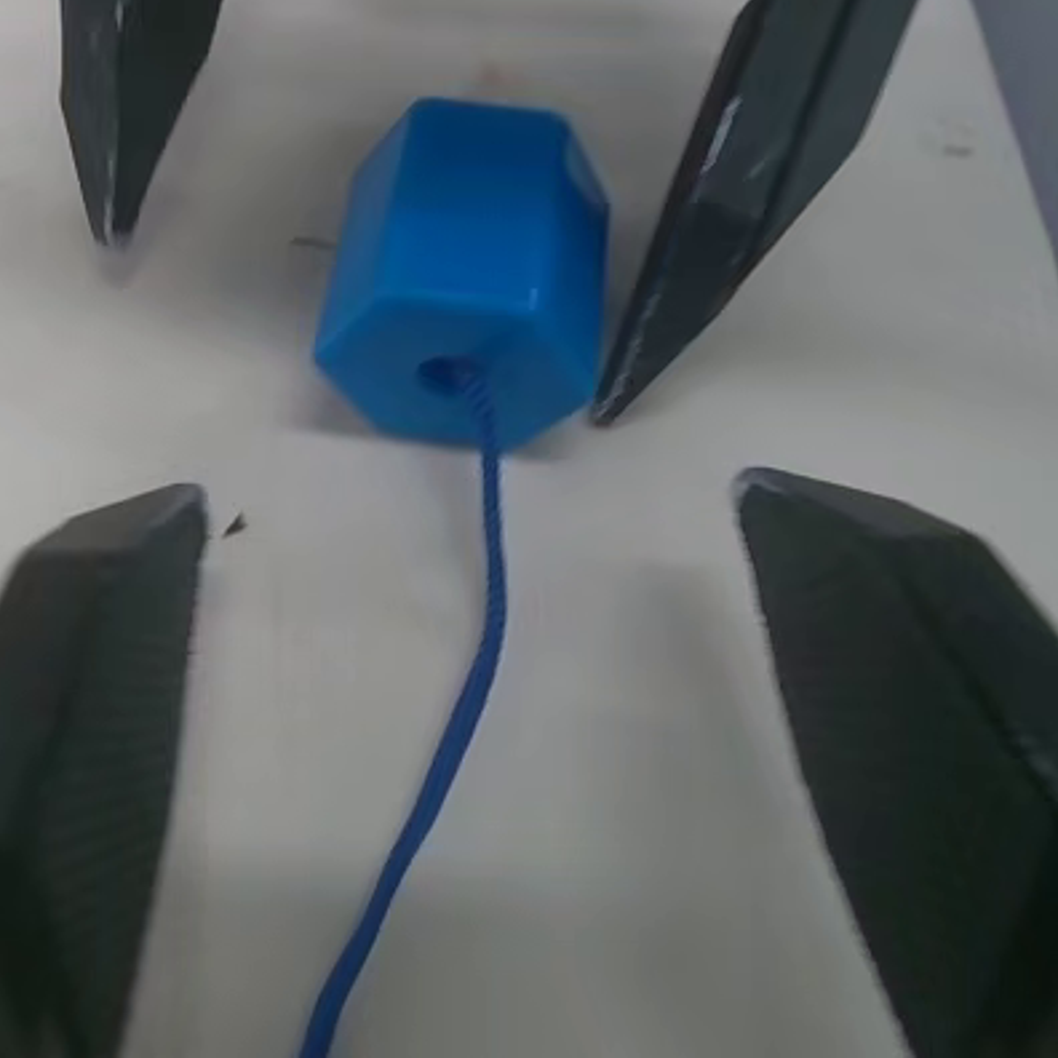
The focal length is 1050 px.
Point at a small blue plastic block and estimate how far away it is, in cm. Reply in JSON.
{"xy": [471, 249], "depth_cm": 11.3}
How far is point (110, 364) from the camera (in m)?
0.14
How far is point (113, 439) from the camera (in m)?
0.13
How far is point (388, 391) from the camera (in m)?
0.12
